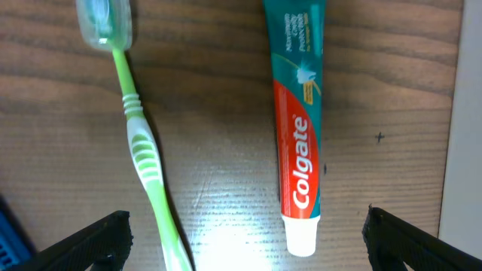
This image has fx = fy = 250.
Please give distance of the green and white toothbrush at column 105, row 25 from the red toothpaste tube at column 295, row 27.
roughly 0.089 meters
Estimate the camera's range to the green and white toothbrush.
roughly 0.108 meters
